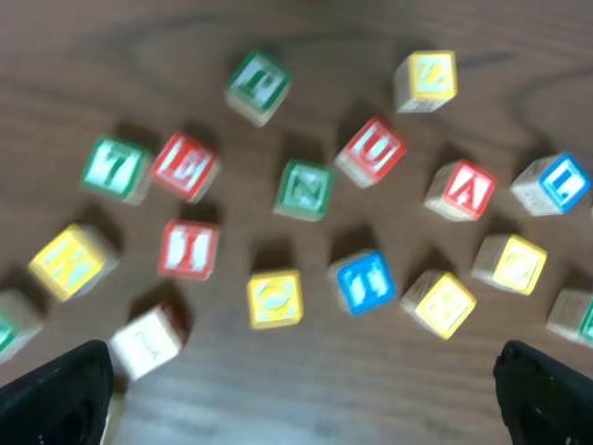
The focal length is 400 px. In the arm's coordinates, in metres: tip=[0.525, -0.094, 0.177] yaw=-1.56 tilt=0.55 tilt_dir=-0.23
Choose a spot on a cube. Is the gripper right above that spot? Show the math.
Cube: at (373, 150)
Spot straight below the gripper: (262, 297)
Error right in the image ≈ 0.068 m
Error up in the image ≈ 0.092 m
Image right, in the arm's axes = (cos(yaw), sin(yaw)) = (cos(-1.56), sin(-1.56)) = (0.011, -1.000)
Image up, in the arm's axes = (-sin(yaw), cos(yaw)) = (1.000, 0.011)
Move = error right × image right + error up × image up = 0.068 × (0.011, -1.000) + 0.092 × (1.000, 0.011) = (0.093, -0.067) m
New position = tip + move = (0.525, -0.094) + (0.093, -0.067) = (0.618, -0.161) m
Distance to move = √(0.093² + (-0.067)²) = 0.115 m
Lined up (within 0.02 m)? 0.115 ≥ 0.02, so no
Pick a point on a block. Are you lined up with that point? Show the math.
Block: at (510, 260)
Spot straight below the gripper: (262, 297)
Error right in the image ≈ 0.161 m
Error up in the image ≈ 0.023 m
Image right, in the arm's axes = (cos(yaw), sin(yaw)) = (cos(-1.56), sin(-1.56)) = (0.011, -1.000)
Image up, in the arm's axes = (-sin(yaw), cos(yaw)) = (1.000, 0.011)
Move = error right × image right + error up × image up = 0.161 × (0.011, -1.000) + 0.023 × (1.000, 0.011) = (0.025, -0.161) m
New position = tip + move = (0.525, -0.094) + (0.025, -0.161) = (0.550, -0.255) m
Distance to move = √(0.025² + (-0.161)²) = 0.163 m
Lined up (within 0.02 m)? 0.163 ≥ 0.02, so no
